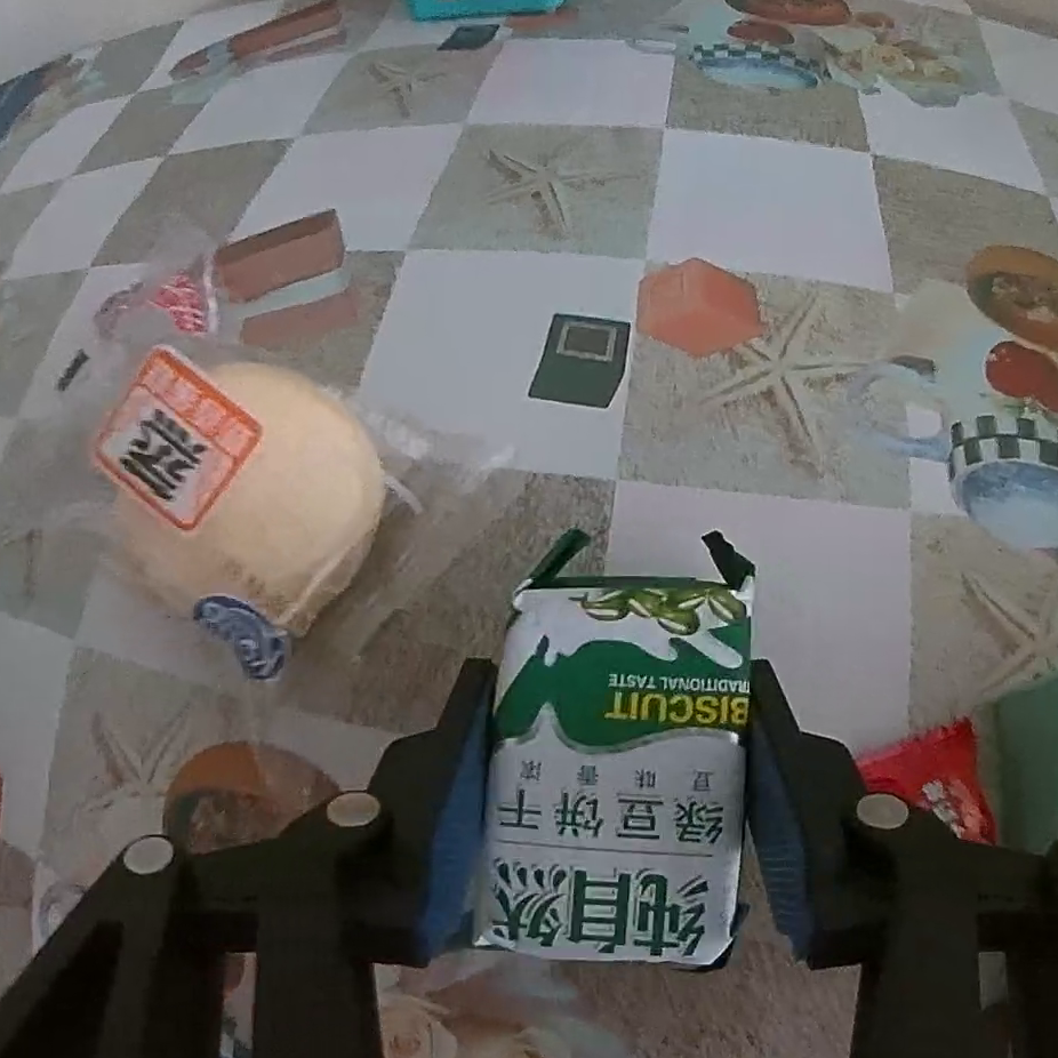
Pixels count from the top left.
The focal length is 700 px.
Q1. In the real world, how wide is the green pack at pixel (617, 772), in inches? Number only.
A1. 1.5

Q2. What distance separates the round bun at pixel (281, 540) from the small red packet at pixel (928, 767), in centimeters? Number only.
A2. 12.8

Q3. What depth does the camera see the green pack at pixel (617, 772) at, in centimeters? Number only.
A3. 9.8

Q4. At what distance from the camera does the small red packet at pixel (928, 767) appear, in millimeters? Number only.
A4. 118

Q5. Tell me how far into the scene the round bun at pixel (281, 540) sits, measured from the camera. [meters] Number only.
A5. 0.115

